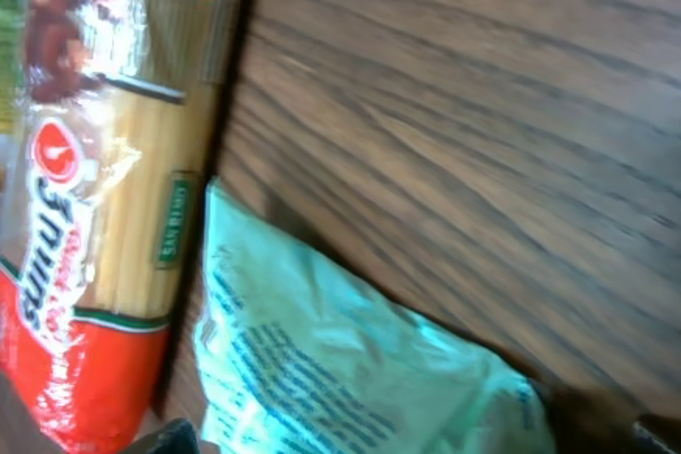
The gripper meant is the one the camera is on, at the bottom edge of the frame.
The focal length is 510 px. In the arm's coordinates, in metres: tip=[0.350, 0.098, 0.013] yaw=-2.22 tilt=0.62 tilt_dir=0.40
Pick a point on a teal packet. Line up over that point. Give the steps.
Teal packet: at (368, 406)
Going straight down, the gripper lands at: (408, 448)
Error right in the picture: about -0.010 m
Error up in the picture: about 0.005 m
Picture right, in the arm's axes = (cos(yaw), sin(yaw)) = (cos(-2.22), sin(-2.22)) = (-0.605, -0.797)
Picture up, in the arm's axes = (-sin(yaw), cos(yaw)) = (0.797, -0.605)
Move = error right * picture right + error up * picture up = -0.010 * (-0.605, -0.797) + 0.005 * (0.797, -0.605) = (0.010, 0.005) m
New position = tip + move = (0.350, 0.098) + (0.010, 0.005) = (0.360, 0.103) m
Length of the move = sqrt(0.010^2 + 0.005^2) = 0.011 m
Lined up already (within 0.02 m)? 0.011 < 0.02, so yes
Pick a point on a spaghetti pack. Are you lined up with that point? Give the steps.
Spaghetti pack: at (102, 219)
Going straight down, the gripper lands at: (408, 448)
Error right in the picture: about -0.110 m
Error up in the picture: about 0.039 m
Picture right, in the arm's axes = (cos(yaw), sin(yaw)) = (cos(-2.22), sin(-2.22)) = (-0.605, -0.797)
Picture up, in the arm's axes = (-sin(yaw), cos(yaw)) = (0.797, -0.605)
Move = error right * picture right + error up * picture up = -0.110 * (-0.605, -0.797) + 0.039 * (0.797, -0.605) = (0.098, 0.064) m
New position = tip + move = (0.350, 0.098) + (0.098, 0.064) = (0.448, 0.162) m
Length of the move = sqrt(0.098^2 + 0.064^2) = 0.117 m
Lined up (within 0.02 m)? 0.117 >= 0.02, so no
